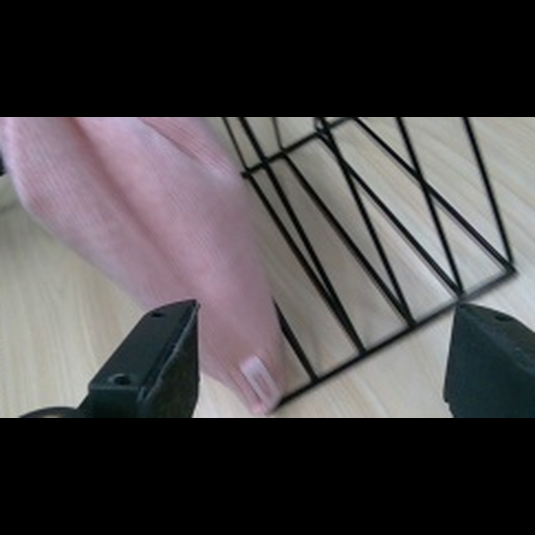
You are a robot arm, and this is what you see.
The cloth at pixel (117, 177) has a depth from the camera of 0.173 m.
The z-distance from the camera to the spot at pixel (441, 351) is 0.247 m.
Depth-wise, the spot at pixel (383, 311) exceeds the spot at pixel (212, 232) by 0.083 m.
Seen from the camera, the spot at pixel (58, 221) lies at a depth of 0.166 m.
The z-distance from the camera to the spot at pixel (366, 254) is 0.297 m.
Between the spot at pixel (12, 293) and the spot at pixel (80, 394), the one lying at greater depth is the spot at pixel (12, 293).
